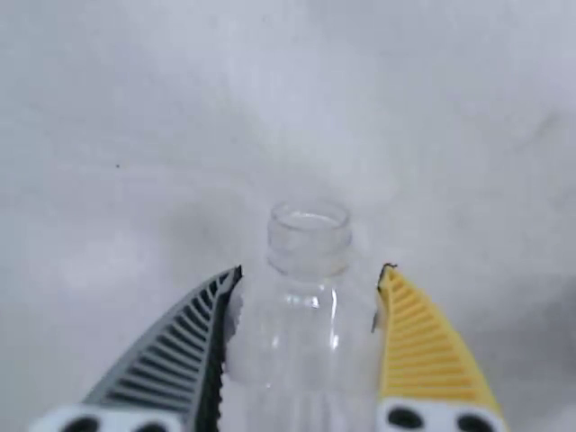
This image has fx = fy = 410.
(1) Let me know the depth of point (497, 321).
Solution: 5.7 inches.
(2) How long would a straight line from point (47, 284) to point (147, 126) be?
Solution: 2.6 inches.
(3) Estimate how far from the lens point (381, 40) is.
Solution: 5.1 inches.
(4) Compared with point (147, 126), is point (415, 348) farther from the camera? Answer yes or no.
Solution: No.
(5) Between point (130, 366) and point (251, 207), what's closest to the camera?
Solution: Point (130, 366).
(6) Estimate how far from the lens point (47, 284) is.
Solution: 5.7 inches.
